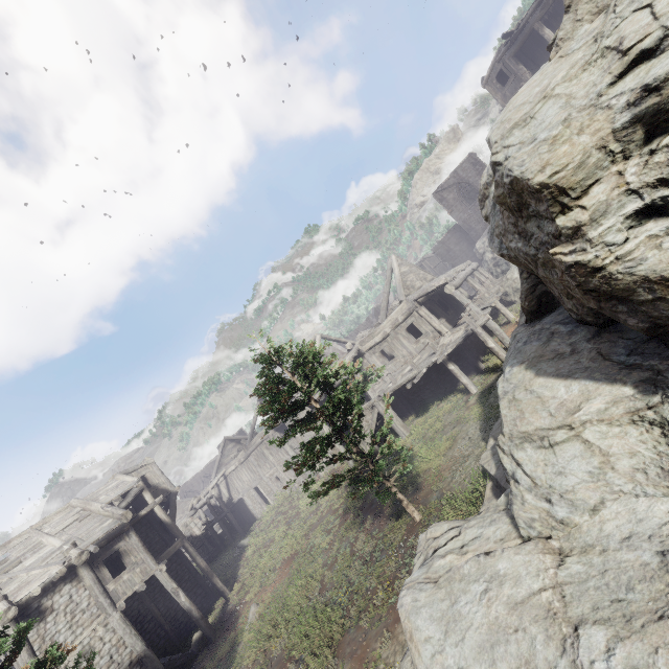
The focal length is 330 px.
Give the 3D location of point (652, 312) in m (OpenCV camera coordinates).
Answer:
(3.54, -0.25, 3.72)

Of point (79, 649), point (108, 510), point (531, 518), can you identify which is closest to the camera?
point (531, 518)

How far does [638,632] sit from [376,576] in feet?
27.8

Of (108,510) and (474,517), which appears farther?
(108,510)

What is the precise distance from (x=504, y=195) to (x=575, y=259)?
1458 mm

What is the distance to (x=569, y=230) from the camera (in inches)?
151

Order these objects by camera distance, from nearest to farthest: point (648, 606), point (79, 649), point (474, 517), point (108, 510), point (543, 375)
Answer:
1. point (648, 606)
2. point (543, 375)
3. point (474, 517)
4. point (79, 649)
5. point (108, 510)

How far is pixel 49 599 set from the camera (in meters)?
14.0

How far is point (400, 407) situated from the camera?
2109 cm

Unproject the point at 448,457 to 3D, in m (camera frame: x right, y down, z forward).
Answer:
(4.35, 4.67, 12.71)

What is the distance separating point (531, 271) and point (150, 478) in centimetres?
2602

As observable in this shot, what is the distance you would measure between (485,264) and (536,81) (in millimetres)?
26084

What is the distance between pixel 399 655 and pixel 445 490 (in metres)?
4.92

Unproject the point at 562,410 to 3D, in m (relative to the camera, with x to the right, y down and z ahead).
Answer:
(3.51, 1.16, 5.14)

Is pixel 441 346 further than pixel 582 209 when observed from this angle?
Yes

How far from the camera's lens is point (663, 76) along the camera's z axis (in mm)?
2971

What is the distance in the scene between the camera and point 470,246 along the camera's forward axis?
137ft

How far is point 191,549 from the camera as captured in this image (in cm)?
2000

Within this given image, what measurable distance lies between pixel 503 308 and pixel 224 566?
91.7 feet

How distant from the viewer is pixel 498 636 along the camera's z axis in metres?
4.10

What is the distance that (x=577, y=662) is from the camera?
10.8 feet

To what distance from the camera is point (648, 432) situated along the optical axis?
4.30 m

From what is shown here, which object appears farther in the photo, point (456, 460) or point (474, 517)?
point (456, 460)
